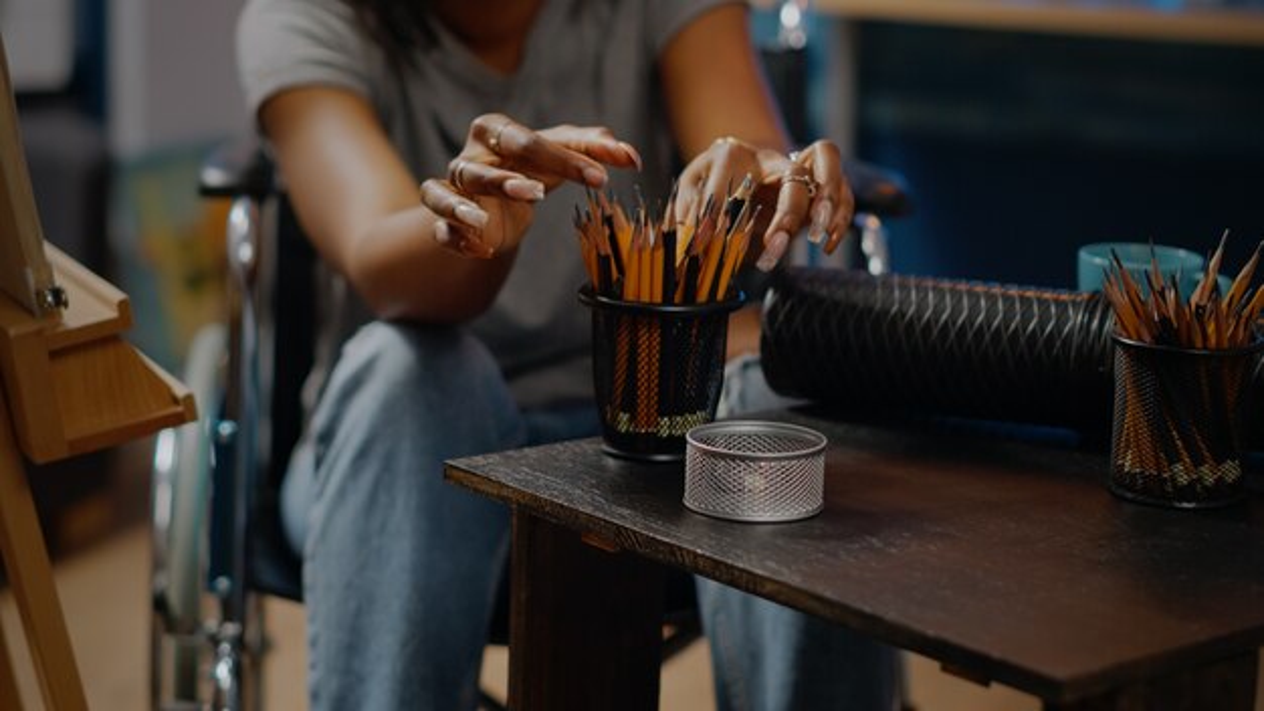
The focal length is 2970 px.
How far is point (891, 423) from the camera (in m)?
1.966
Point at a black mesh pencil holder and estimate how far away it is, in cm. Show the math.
Pixel: (655, 372)
Opposite edges: (639, 459), (669, 303)
Size in the image = √((669 − 639)² + (459 − 303)²) = 159 px
Actual size ≈ 9.8 cm
Distance from the camera = focal length × actual size ÷ size in the image = 2970 × 9.8 ÷ 159 = 183.1 cm
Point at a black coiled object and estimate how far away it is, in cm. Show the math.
Pixel: (939, 346)
Opposite edges: (766, 330), (1109, 366)
Size in the image = √((1109 − 766)² + (366 − 330)²) = 345 px
Actual size ≈ 22.4 cm
Distance from the camera = focal length × actual size ÷ size in the image = 2970 × 22.4 ÷ 345 = 192.8 cm
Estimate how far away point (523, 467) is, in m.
1.803
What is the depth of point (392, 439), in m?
2.100
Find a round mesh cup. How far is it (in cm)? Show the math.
Pixel: (1180, 425)
Opposite edges: (1178, 505), (1180, 350)
Size in the image = √((1180 − 1178)² + (505 − 350)²) = 155 px
Actual size ≈ 9.2 cm
Distance from the camera = focal length × actual size ÷ size in the image = 2970 × 9.2 ÷ 155 = 176.3 cm
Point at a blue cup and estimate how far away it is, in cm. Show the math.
Pixel: (1139, 265)
Opposite edges: (1077, 261), (1226, 279)
Size in the image = √((1226 − 1077)² + (279 − 261)²) = 150 px
Actual size ≈ 9.9 cm
Distance from the camera = focal length × actual size ÷ size in the image = 2970 × 9.9 ÷ 150 = 196.0 cm
